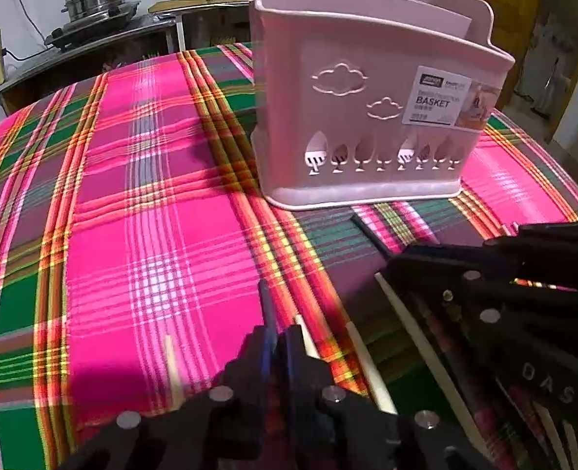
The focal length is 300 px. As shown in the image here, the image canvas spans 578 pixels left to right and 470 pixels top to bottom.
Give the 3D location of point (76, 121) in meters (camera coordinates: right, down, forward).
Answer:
(-0.230, -0.131, 0.253)

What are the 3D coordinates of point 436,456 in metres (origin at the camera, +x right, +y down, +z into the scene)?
(0.034, 0.049, 0.048)

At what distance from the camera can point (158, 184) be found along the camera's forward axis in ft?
0.602

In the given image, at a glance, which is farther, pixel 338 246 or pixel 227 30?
pixel 227 30

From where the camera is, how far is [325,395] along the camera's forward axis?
0.244 ft

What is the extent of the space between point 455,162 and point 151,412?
0.219m

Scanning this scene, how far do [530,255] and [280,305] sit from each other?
0.417ft

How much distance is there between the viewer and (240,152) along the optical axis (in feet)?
0.681

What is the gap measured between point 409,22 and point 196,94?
219 mm

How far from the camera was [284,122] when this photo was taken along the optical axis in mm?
137

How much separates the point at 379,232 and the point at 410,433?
0.390ft

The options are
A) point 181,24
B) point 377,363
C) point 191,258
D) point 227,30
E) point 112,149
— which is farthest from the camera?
point 227,30

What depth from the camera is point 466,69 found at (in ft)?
0.387

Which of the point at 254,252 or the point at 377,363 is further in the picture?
the point at 254,252

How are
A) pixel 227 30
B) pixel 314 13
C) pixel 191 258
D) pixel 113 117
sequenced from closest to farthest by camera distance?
pixel 314 13, pixel 191 258, pixel 113 117, pixel 227 30

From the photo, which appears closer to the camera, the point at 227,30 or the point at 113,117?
the point at 113,117

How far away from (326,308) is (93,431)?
0.121 metres

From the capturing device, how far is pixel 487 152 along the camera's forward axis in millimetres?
240

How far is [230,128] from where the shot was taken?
0.229 m

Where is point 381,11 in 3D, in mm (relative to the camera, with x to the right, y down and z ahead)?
(53, -126, 129)

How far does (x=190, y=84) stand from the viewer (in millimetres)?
294

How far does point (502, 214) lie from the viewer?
0.185 m

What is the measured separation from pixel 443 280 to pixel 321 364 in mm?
62
